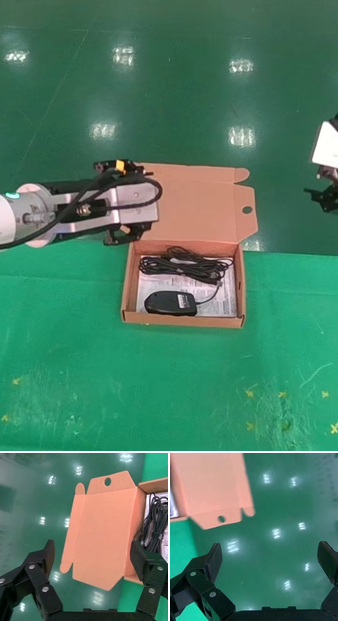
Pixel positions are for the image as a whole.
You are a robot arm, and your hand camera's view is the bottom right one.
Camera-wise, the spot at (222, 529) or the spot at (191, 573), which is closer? the spot at (191, 573)
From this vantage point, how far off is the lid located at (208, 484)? 43.4cm
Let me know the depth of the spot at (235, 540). 51.1cm
